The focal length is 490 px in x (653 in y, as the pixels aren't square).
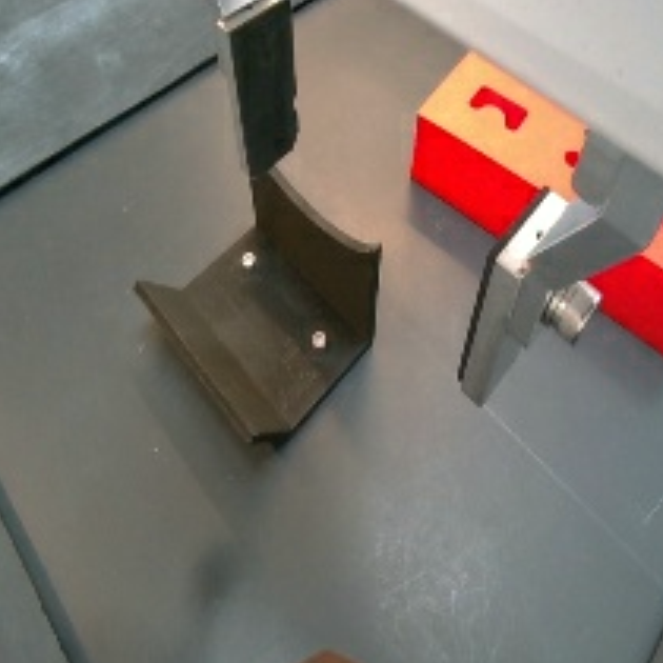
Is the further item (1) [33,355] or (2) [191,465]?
(1) [33,355]

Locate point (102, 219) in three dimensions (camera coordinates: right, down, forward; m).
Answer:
(-0.185, -0.068, 0.401)

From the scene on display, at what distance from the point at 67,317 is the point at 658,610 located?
1.319 ft

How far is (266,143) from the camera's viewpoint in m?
0.169

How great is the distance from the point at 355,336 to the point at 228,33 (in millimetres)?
212

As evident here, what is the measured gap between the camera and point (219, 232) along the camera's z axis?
39.3 centimetres

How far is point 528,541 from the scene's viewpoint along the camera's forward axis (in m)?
0.282

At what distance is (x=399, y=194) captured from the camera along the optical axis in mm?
411

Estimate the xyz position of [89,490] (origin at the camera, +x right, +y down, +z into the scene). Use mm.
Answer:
(-147, 73, 300)

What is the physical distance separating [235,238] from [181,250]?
0.042 m

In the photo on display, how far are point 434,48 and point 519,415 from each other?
0.318m

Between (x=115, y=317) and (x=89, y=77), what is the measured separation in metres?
0.190

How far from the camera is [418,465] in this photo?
0.998ft

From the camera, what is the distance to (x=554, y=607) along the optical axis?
26.6 cm

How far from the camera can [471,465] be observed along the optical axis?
0.304 meters

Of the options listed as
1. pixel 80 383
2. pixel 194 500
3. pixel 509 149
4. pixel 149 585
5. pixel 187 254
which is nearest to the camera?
pixel 149 585

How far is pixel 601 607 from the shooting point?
0.266 m

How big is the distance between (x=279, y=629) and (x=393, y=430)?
112mm

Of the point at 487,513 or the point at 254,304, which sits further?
the point at 254,304

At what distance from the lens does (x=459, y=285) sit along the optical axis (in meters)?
0.367

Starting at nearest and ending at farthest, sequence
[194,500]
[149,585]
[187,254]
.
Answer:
1. [149,585]
2. [194,500]
3. [187,254]

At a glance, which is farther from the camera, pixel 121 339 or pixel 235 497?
pixel 121 339

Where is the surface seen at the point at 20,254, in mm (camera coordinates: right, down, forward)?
(-242, -45, 386)
